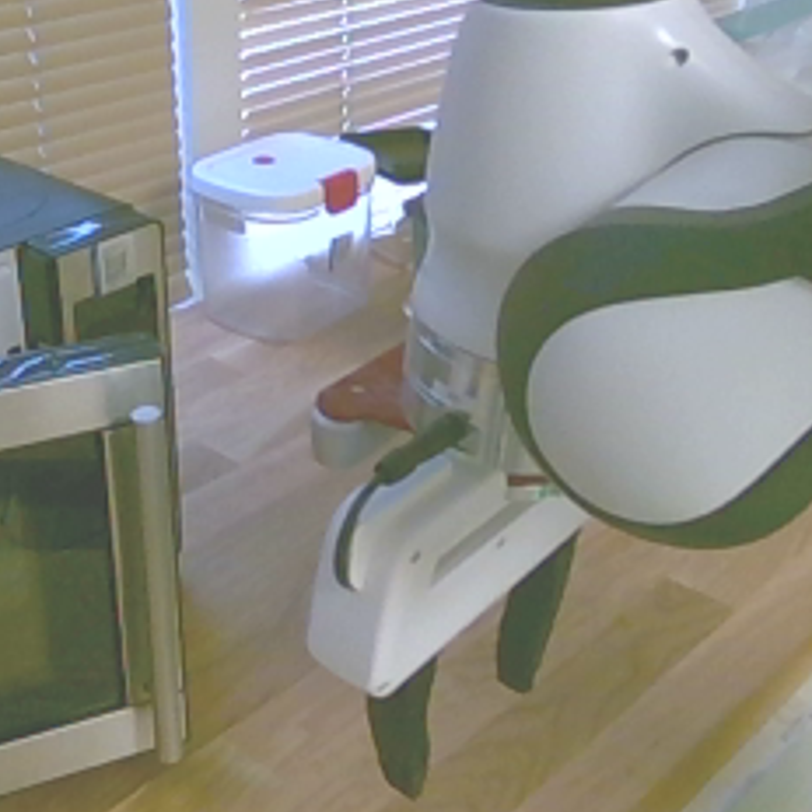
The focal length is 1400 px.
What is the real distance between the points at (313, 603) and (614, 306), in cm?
19.7
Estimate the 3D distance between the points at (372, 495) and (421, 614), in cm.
5.9
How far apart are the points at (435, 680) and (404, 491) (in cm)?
10.9
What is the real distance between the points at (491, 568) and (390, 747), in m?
0.097
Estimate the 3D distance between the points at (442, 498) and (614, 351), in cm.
15.0
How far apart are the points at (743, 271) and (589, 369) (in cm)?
4.8
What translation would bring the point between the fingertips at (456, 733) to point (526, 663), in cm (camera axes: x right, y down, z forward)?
3.4, -2.8, 1.4
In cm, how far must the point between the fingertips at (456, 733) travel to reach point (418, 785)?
4.9
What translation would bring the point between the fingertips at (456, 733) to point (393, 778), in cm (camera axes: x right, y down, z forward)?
-3.1, 0.7, -3.8
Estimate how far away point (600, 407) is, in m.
0.370
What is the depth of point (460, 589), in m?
0.529
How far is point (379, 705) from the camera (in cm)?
57.1
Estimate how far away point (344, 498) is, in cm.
50.0
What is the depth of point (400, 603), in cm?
49.3
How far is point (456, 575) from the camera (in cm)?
52.2
